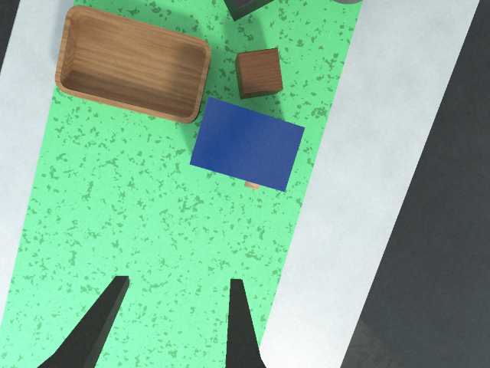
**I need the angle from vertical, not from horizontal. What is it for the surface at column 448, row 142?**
0°

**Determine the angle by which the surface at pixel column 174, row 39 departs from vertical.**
2°

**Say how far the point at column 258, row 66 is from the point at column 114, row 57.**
17.5 cm

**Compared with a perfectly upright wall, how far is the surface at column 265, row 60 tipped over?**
90°

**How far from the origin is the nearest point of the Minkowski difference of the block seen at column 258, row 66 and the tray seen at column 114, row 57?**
3.0 cm

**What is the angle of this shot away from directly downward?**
10°

